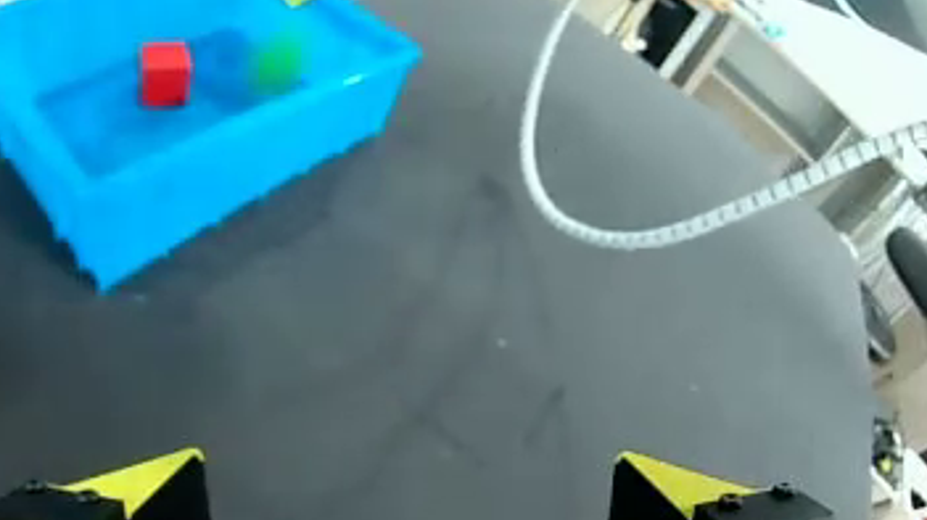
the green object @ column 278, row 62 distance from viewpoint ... 379 mm
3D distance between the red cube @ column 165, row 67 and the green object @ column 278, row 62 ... 101 mm
